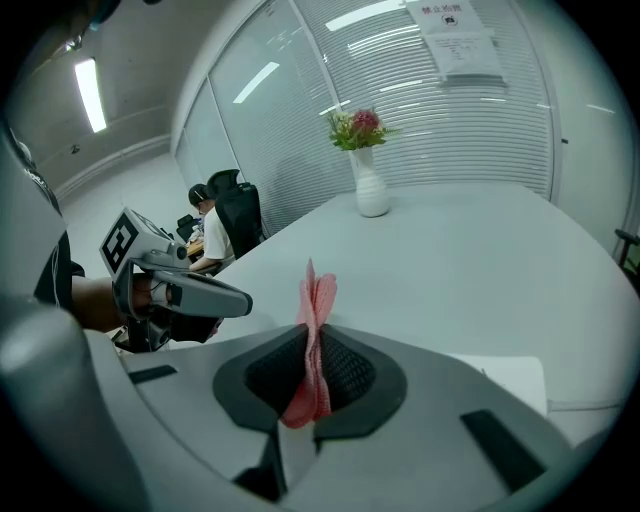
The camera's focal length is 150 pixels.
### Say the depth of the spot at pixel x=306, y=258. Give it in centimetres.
34.9

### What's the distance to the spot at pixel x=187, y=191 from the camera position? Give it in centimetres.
259.9

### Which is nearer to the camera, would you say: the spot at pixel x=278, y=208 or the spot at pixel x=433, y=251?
spot at pixel x=433, y=251

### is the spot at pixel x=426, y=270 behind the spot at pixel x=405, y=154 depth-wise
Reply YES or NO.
NO.

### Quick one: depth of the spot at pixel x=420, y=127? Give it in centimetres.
51.0

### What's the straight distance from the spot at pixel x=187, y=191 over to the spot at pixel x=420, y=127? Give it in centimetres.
399.7

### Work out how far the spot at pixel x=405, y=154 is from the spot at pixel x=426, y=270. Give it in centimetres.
71.7

